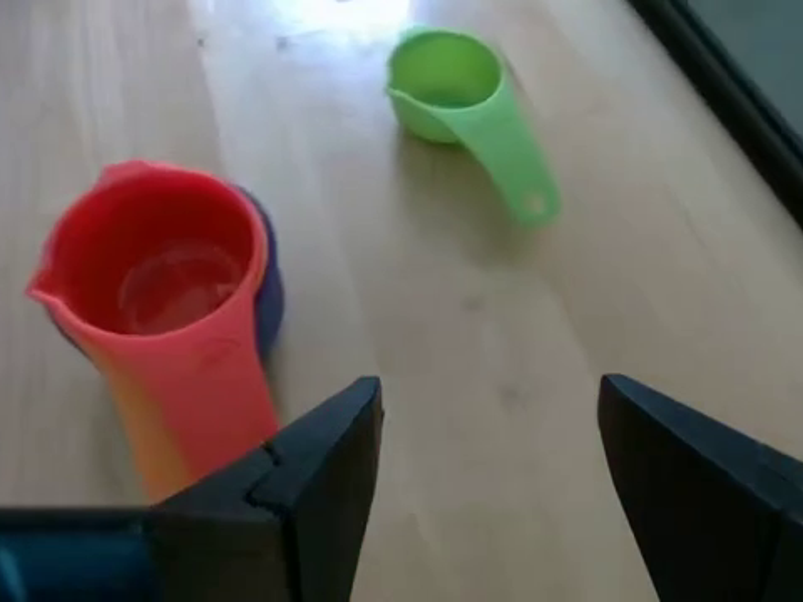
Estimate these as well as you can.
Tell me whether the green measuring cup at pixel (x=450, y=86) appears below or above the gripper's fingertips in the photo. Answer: above
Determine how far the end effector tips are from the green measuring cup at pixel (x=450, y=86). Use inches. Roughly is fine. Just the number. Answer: 10
